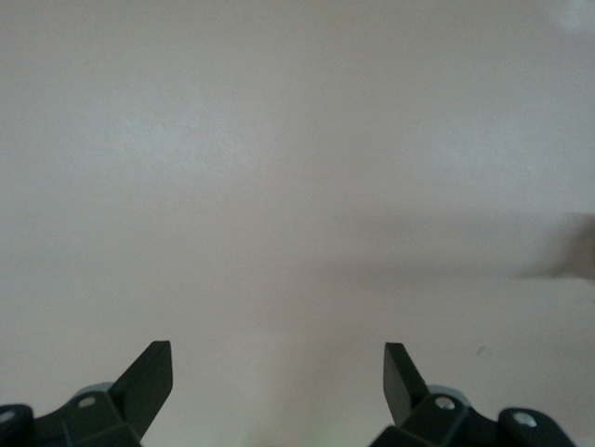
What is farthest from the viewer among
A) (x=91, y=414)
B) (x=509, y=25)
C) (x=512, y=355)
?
(x=512, y=355)

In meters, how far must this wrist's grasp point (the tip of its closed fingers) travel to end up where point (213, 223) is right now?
0.490

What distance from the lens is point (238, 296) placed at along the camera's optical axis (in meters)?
0.649

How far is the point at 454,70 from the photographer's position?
0.599 m

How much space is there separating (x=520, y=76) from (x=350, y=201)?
1.162 feet

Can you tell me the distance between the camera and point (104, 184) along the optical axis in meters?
0.616

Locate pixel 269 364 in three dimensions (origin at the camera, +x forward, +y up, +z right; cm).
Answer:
(66.9, -25.5, -5.8)

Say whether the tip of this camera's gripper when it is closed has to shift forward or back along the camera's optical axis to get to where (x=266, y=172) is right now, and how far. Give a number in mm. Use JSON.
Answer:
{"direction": "forward", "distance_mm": 453}

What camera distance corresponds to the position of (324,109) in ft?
1.982

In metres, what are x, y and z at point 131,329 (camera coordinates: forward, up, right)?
(0.654, -0.185, -0.308)

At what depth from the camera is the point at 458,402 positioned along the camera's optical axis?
0.354 ft

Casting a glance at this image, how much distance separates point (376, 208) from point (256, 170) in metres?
0.219

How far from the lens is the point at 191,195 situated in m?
0.621

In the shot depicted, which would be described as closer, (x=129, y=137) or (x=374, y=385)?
(x=129, y=137)

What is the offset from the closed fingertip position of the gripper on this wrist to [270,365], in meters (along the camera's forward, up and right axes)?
(0.505, -0.194, -0.046)

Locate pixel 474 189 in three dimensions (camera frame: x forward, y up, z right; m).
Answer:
(0.629, 0.067, 0.305)

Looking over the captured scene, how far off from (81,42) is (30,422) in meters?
0.659

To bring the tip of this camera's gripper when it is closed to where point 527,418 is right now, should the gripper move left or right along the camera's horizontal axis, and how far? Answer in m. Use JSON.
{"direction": "right", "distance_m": 0.072}

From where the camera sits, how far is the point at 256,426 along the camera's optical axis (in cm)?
68.7

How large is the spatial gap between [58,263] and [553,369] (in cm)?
93.6

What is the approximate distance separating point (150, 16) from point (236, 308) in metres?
0.510

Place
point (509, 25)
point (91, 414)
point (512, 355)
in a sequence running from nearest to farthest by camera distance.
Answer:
1. point (91, 414)
2. point (509, 25)
3. point (512, 355)

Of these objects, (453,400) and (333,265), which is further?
(333,265)

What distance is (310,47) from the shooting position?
1.934ft

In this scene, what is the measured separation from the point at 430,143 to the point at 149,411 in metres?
0.598

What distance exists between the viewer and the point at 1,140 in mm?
603
